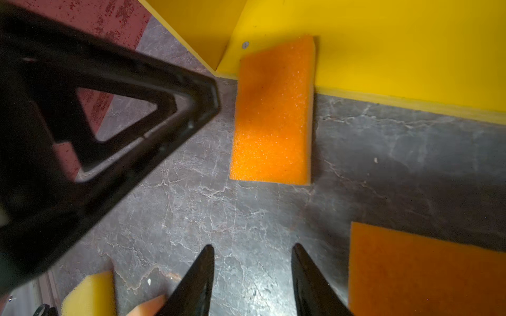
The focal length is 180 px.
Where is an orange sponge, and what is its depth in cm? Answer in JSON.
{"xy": [271, 152], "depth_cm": 14.6}
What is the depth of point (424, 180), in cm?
11.5
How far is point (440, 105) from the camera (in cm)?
11.4
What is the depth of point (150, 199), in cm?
24.6
